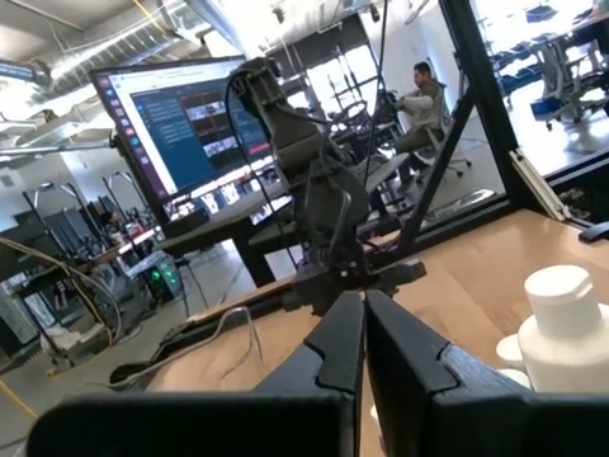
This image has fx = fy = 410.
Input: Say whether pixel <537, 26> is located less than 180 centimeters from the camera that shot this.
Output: No
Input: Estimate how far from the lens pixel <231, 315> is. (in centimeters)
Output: Roughly 80.8 centimeters
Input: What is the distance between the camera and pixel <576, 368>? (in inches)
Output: Roughly 6.8 inches
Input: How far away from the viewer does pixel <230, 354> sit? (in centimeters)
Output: Roughly 67.8 centimeters
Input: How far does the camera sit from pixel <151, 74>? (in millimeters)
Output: Roughly 1302 millimeters
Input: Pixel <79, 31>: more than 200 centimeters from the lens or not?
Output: Yes
